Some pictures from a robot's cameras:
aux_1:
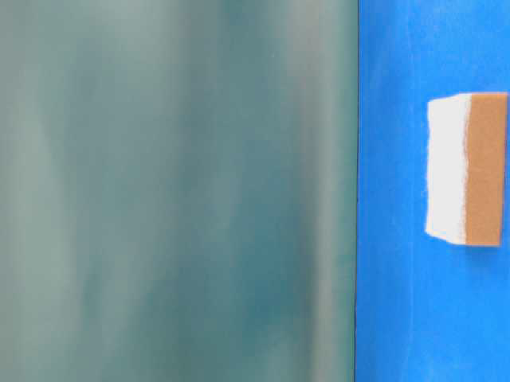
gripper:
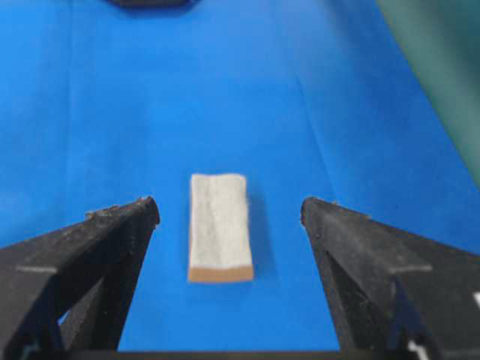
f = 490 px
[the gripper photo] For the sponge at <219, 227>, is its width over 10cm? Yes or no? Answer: No.
